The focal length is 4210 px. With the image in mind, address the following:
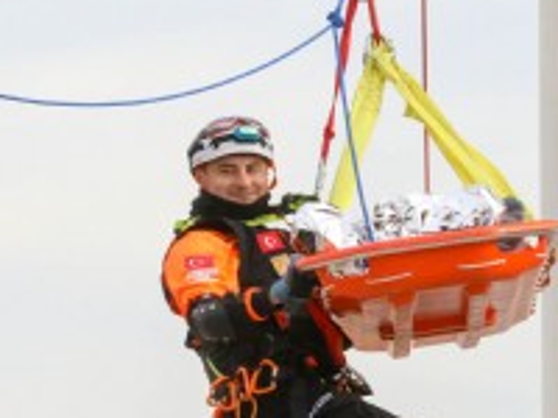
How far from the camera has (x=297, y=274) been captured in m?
12.6

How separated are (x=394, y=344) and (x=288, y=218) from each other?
2.45 feet

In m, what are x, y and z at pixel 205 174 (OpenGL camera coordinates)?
(-0.23, 0.11, -13.11)

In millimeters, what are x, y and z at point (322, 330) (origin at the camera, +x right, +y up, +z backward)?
(137, -383, -13290)

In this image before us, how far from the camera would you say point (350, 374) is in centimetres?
1344

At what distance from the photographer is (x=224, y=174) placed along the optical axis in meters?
13.1

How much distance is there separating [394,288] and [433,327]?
27 centimetres

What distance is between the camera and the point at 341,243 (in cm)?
1248

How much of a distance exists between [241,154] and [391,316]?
0.86m

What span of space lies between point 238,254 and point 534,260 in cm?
105

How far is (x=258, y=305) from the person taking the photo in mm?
12875

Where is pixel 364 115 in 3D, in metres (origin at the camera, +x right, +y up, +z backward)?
(0.27, 0.29, -13.21)

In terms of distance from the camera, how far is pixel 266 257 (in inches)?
516

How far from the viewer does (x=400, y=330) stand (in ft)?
41.2

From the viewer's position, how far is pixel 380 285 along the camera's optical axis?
12383 millimetres

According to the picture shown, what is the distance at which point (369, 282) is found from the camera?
12.4 meters

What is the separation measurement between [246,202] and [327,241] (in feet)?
2.26

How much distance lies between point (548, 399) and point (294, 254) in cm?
545
